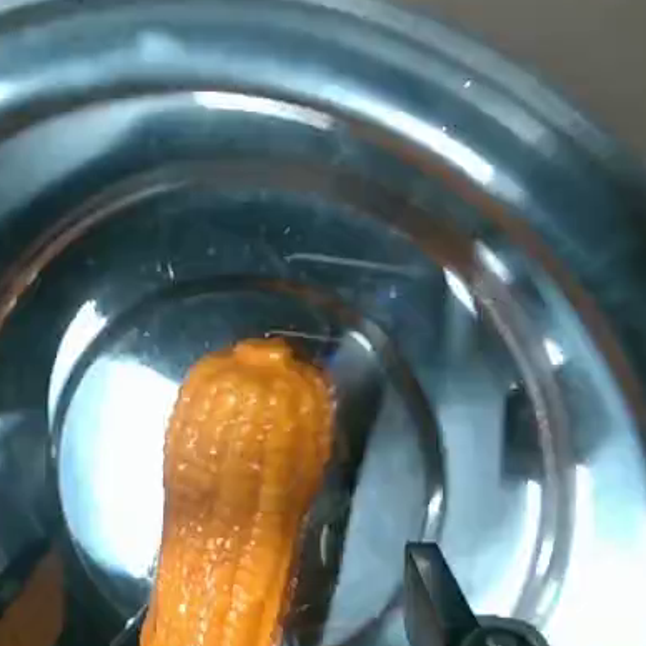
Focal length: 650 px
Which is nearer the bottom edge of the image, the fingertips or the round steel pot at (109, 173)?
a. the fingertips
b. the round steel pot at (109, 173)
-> a. the fingertips
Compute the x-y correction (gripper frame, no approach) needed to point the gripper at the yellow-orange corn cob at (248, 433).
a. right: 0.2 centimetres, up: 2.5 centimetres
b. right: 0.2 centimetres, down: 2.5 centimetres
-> a. right: 0.2 centimetres, up: 2.5 centimetres
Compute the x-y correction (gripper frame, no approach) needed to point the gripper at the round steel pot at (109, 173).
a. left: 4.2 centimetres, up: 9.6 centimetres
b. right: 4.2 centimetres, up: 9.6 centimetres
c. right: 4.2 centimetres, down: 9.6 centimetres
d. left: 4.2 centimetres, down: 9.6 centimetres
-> a. left: 4.2 centimetres, up: 9.6 centimetres
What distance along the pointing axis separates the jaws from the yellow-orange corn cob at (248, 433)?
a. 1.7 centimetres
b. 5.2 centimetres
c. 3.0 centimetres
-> a. 1.7 centimetres
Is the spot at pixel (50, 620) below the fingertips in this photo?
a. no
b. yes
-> b. yes
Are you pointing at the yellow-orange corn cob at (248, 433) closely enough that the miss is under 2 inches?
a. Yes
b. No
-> a. Yes
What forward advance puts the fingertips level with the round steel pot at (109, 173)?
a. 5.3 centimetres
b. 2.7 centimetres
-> a. 5.3 centimetres
